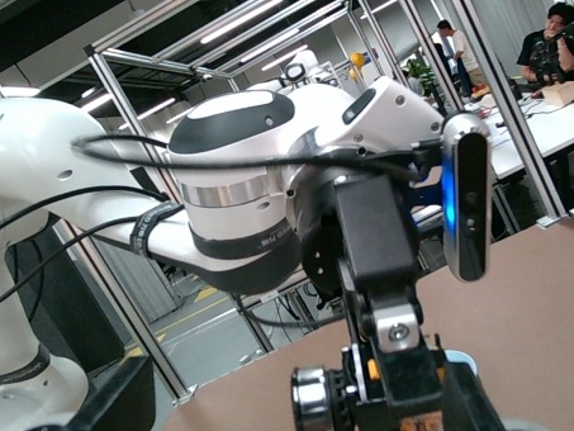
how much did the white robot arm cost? can't tell from the photo
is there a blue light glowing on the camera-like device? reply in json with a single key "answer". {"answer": "yes"}
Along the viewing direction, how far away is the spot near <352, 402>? 0.26 m
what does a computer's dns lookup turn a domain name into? an ip address
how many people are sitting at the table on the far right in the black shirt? there is one person in a black shirt there.
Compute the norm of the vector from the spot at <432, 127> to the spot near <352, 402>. 0.17 m
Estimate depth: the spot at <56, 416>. 0.74 m
